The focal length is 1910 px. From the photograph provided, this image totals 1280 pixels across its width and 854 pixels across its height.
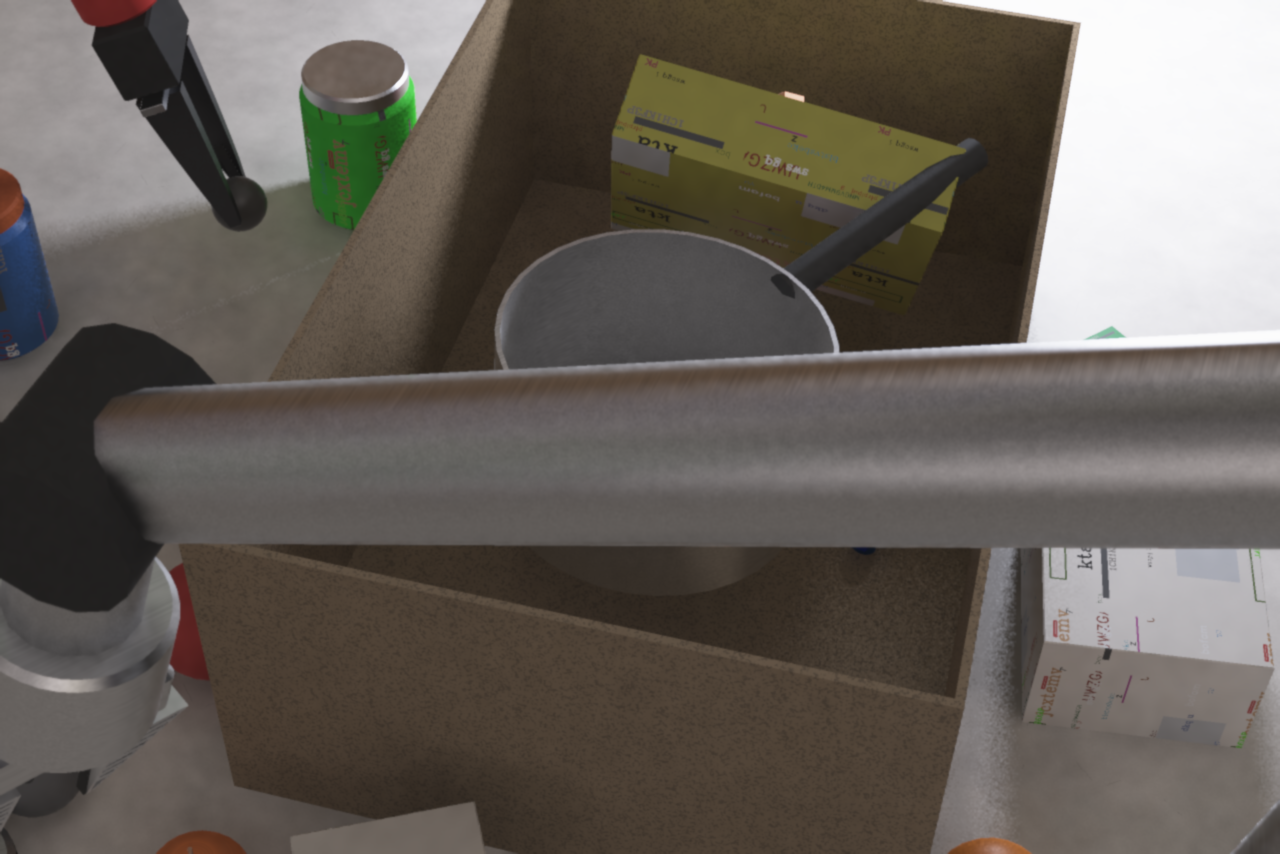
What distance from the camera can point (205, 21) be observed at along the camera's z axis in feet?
5.512

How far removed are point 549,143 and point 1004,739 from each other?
608 millimetres

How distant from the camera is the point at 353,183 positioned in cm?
144.3

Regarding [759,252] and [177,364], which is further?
[759,252]

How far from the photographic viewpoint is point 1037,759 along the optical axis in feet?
3.768

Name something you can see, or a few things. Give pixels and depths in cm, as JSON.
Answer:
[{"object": "jar", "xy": [353, 123], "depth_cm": 140.4}, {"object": "ball", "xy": [246, 203], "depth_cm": 135.7}]

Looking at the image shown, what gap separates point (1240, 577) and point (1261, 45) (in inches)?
28.04

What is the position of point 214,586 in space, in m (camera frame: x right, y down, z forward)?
(-0.220, 0.082, 0.988)

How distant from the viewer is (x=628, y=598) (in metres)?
1.226

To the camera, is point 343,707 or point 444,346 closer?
point 343,707

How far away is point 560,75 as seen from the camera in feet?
4.758

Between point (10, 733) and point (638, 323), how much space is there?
628 mm

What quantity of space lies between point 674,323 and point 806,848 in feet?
1.185

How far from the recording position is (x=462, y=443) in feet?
1.672

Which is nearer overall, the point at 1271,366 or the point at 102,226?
the point at 1271,366

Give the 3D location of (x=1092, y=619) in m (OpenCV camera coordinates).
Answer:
(0.266, 0.113, 1.123)

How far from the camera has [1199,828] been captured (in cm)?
111.7

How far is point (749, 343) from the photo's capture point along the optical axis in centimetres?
120.7
